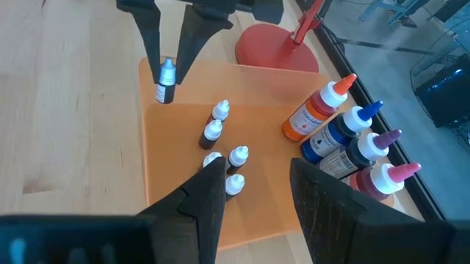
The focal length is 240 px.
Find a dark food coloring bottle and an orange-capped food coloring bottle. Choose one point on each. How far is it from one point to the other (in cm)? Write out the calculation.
Dark food coloring bottle: pixel (355, 157), depth ~ 26.7 cm
Orange-capped food coloring bottle: pixel (319, 107), depth ~ 29.2 cm
Difference across the image ~ 6.7 cm
Depth difference = 29.2 - 26.7 = 2.5 cm
Distance = sqrt(difference across the image**2 + depth difference**2) = sqrt(6.7**2 + 2.5**2) = 7.2 cm
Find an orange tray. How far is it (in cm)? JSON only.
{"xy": [265, 92], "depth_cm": 33.0}
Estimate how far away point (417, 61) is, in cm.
329.3
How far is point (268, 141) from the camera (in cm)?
32.2
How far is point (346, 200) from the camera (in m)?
0.067
